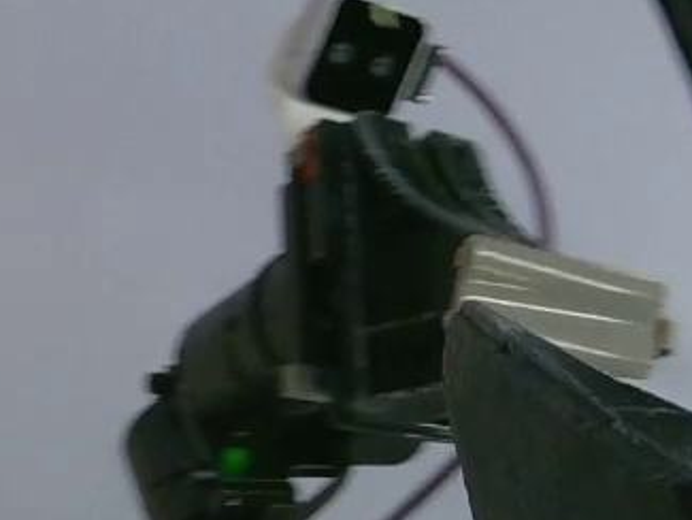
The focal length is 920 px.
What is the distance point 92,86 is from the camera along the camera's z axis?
0.753 metres

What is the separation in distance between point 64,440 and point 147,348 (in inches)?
4.31

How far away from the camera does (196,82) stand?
77.6 centimetres

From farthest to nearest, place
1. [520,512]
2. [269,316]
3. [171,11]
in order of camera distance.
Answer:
[171,11] → [269,316] → [520,512]

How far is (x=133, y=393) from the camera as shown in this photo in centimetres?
80.0

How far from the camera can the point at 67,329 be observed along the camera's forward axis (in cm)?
77.7

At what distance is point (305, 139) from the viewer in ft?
1.028

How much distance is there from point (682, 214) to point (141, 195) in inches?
19.39

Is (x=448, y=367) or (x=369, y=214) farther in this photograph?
(x=369, y=214)

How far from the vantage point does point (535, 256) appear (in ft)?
0.811

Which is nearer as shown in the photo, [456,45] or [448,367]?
[448,367]

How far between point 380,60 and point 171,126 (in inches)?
18.26

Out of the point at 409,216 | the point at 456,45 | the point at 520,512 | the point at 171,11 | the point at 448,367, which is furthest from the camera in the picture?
the point at 456,45

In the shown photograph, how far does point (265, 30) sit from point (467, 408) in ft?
2.251

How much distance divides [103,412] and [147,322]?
8.9cm

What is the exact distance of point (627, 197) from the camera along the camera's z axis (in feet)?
2.919

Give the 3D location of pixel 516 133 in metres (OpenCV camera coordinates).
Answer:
(0.144, -0.112, 0.843)

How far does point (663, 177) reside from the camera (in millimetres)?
896

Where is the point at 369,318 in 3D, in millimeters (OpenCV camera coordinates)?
(6, 17, 283)

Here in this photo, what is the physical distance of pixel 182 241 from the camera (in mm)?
793

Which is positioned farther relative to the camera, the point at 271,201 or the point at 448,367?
the point at 271,201

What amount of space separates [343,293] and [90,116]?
0.529m

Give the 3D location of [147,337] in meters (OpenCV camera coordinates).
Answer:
(-0.175, 0.068, 0.797)
